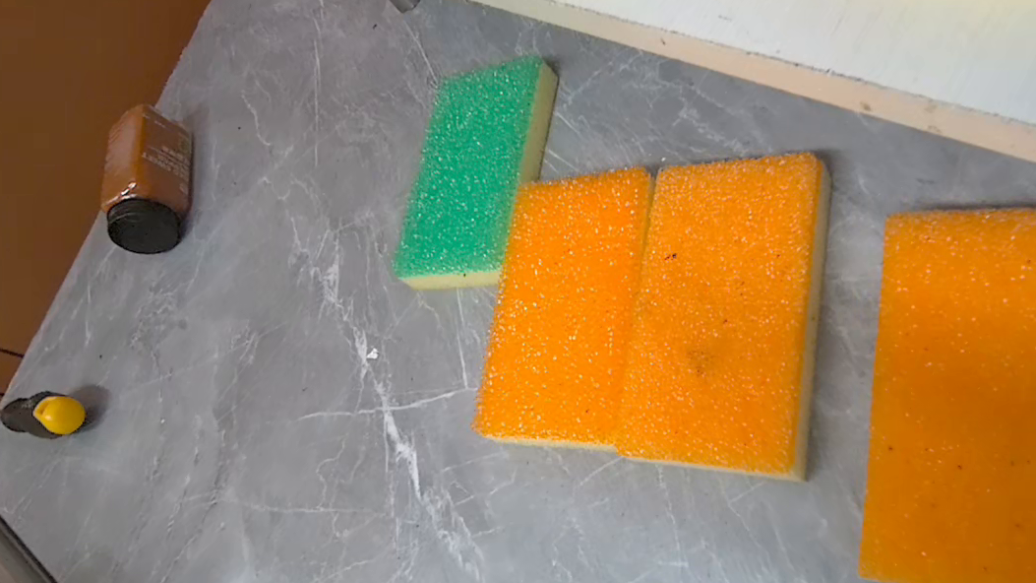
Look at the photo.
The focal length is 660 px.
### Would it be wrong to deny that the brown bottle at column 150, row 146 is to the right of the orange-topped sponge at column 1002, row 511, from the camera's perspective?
No

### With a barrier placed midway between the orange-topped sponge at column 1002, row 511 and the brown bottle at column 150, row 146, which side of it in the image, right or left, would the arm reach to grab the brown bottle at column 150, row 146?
Left

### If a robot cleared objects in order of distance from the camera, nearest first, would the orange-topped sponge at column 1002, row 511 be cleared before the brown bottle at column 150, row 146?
Yes

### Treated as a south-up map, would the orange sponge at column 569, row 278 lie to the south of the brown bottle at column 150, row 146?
No

